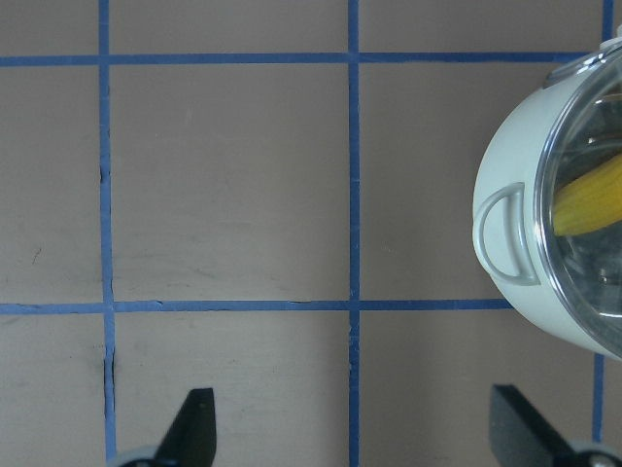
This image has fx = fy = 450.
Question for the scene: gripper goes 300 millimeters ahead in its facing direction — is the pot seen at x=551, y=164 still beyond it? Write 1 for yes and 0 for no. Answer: 0
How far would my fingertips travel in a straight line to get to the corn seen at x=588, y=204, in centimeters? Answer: About 28.6 centimeters straight-line.
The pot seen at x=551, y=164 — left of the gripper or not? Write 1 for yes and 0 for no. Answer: 0
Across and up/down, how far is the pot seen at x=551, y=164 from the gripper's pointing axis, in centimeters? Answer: Move the gripper 14.6 centimeters right and 8.9 centimeters up.
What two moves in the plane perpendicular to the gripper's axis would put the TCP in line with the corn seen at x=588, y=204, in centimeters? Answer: You'd move 20.1 centimeters right and 6.1 centimeters up.
